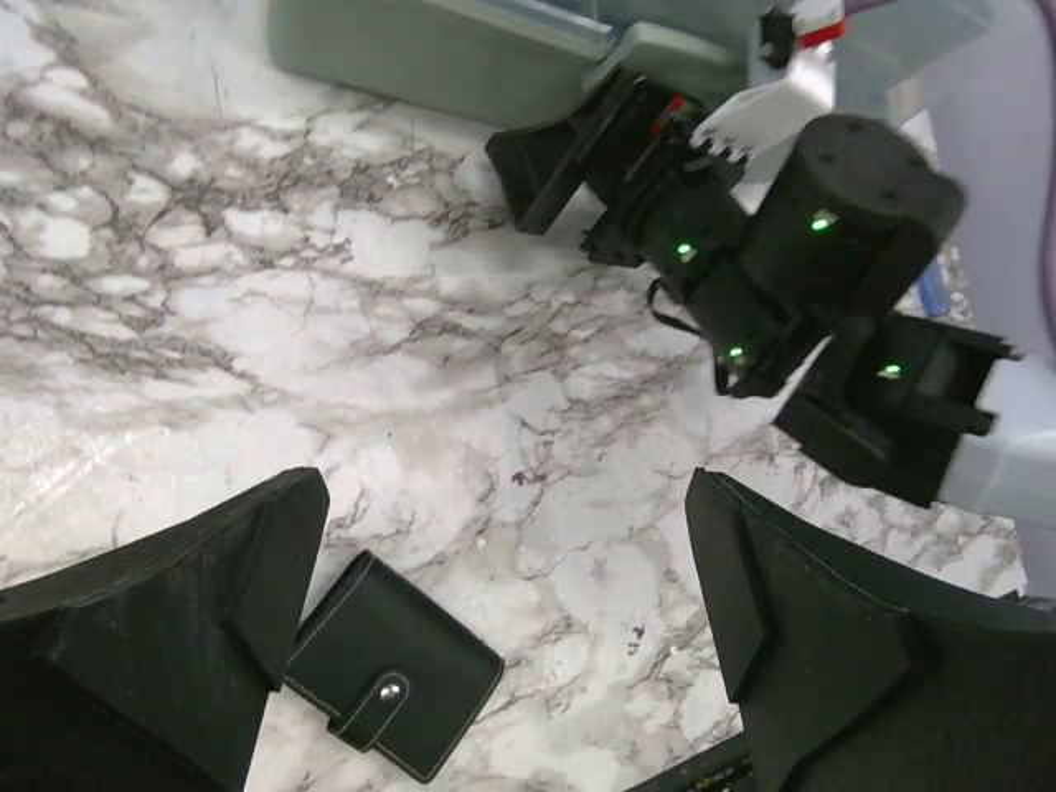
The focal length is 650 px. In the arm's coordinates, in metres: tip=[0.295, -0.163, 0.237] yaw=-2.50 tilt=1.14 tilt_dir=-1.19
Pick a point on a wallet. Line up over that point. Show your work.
Wallet: pixel (398, 672)
Spot straight below the gripper: (310, 511)
Gap right in the picture ≈ 0.045 m
Gap up in the picture ≈ -0.081 m
Picture right, in the arm's axes = (cos(yaw), sin(yaw)) = (cos(-2.50), sin(-2.50)) = (-0.801, -0.598)
Picture up, in the arm's axes = (-sin(yaw), cos(yaw)) = (0.598, -0.801)
Move = gap right × picture right + gap up × picture up = 0.045 × (-0.801, -0.598) + (-0.081) × (0.598, -0.801) = (-0.084, 0.038) m
Goal = tip + move = (0.295, -0.163) + (-0.084, 0.038) = (0.211, -0.125) m
Distance to move = √((-0.084)² + 0.038²) = 0.092 m
Lined up before moving (within 0.02 m)? 0.092 ≥ 0.02, so no
